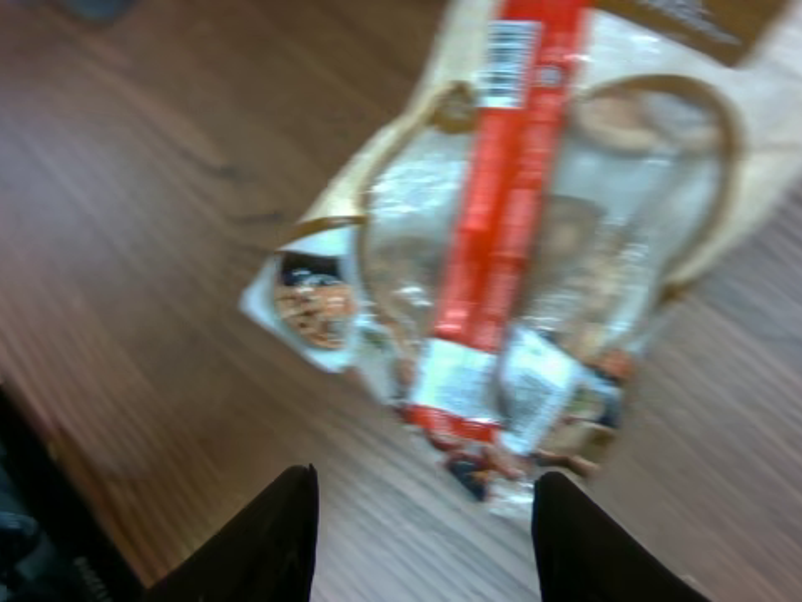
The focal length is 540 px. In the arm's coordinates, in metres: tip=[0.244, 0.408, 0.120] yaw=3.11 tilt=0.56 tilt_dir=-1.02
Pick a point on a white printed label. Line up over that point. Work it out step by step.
White printed label: at (540, 370)
Spot straight below the gripper: (523, 406)
Gap right in the image ~ 0.006 m
Gap up in the image ~ 0.012 m
Image right, in the arm's axes = (cos(yaw), sin(yaw)) = (cos(3.11), sin(3.11)) = (-1.000, 0.032)
Image up, in the arm's axes = (-sin(yaw), cos(yaw)) = (-0.032, -1.000)
Move = gap right * image right + gap up * image up = 0.006 * (-1.000, 0.032) + 0.012 * (-0.032, -1.000) = (-0.006, -0.012) m
New position = tip + move = (0.244, 0.408) + (-0.006, -0.012) = (0.238, 0.396) m
Distance to move = sqrt((-0.006)**2 + (-0.012)**2) = 0.013 m
Lined up to begin with (within 0.02 m)? 0.013 < 0.02, so yes
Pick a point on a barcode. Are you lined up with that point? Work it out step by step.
Barcode: at (513, 34)
Spot straight below the gripper: (523, 406)
Gap right in the image ~ -0.002 m
Gap up in the image ~ 0.130 m
Image right, in the arm's axes = (cos(yaw), sin(yaw)) = (cos(3.11), sin(3.11)) = (-1.000, 0.032)
Image up, in the arm's axes = (-sin(yaw), cos(yaw)) = (-0.032, -1.000)
Move = gap right * image right + gap up * image up = -0.002 * (-1.000, 0.032) + 0.130 * (-0.032, -1.000) = (-0.002, -0.130) m
New position = tip + move = (0.244, 0.408) + (-0.002, -0.130) = (0.242, 0.278) m
Distance to move = sqrt((-0.002)**2 + (-0.130)**2) = 0.130 m
Lined up (within 0.02 m)? 0.130 >= 0.02, so no
